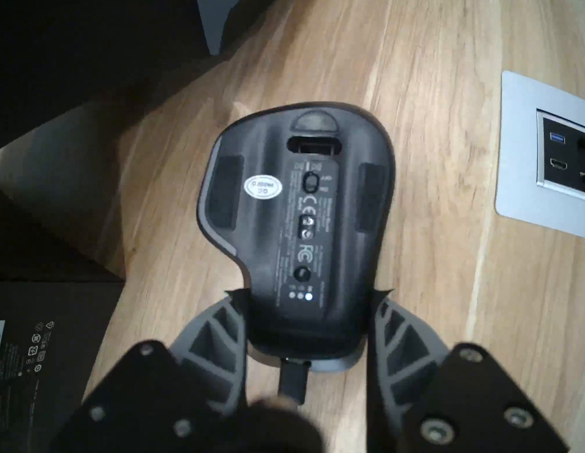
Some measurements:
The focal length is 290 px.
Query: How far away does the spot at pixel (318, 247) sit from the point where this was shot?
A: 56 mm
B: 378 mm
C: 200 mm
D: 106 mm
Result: D
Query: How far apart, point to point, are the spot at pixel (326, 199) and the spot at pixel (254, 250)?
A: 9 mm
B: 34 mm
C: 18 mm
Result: B
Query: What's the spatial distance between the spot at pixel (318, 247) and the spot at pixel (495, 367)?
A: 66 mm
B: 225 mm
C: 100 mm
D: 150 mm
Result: A
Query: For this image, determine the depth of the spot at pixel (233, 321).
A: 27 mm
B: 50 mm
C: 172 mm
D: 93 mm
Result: D
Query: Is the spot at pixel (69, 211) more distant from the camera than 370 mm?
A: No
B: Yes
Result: A
